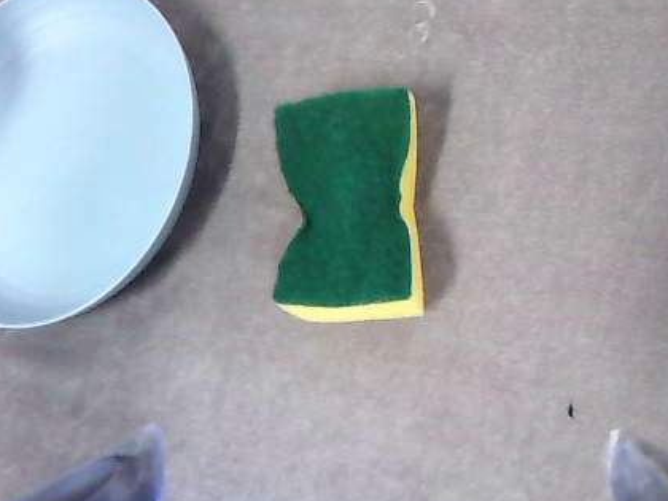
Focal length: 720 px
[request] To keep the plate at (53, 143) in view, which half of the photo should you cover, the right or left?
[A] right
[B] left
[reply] [A]
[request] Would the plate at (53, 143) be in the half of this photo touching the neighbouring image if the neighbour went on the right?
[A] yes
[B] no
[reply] [B]
